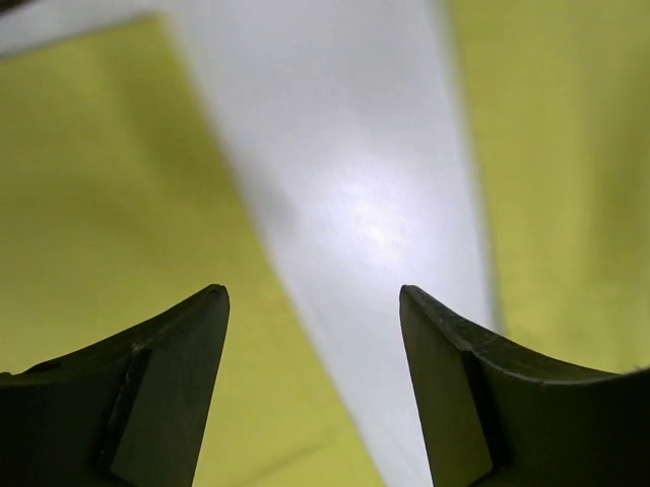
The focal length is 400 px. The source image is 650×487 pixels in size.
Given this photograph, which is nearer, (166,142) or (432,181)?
(166,142)

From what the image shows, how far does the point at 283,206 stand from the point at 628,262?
0.253 meters

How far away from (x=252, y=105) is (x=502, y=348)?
0.490ft

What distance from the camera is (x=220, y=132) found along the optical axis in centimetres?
18.2

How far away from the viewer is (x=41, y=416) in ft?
0.175

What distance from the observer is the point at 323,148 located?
19.8 centimetres

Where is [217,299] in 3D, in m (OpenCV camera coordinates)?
(-0.038, 0.017, 0.136)

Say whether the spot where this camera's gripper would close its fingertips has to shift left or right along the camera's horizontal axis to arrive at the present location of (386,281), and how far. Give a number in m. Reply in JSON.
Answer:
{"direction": "right", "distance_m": 0.040}

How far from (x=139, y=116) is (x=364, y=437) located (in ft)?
0.773

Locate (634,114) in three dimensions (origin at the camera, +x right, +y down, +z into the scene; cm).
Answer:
(18.7, -8.3, 24.0)

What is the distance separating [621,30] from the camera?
0.222 meters

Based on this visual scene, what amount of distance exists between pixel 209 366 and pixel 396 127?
5.78 inches

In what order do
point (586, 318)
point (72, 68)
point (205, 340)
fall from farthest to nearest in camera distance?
point (586, 318), point (72, 68), point (205, 340)

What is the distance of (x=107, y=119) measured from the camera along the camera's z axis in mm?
168

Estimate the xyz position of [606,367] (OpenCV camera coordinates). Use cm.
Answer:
(22.5, 9.6, 31.7)

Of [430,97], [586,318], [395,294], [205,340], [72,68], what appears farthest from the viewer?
[586,318]

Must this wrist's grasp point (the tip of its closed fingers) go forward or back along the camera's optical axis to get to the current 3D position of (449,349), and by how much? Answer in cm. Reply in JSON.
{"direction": "back", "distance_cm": 6.0}

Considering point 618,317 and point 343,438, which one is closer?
point 343,438

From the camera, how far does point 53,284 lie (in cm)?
18.2

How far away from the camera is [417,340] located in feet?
0.394

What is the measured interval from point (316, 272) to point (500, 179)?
121 mm

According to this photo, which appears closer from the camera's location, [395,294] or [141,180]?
[141,180]

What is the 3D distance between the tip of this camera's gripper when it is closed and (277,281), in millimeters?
67

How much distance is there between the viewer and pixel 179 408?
0.333 feet

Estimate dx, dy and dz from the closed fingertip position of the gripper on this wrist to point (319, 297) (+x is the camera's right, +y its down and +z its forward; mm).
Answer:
(1, 11, 75)

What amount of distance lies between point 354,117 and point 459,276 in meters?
0.119

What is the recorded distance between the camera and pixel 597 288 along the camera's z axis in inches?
11.04
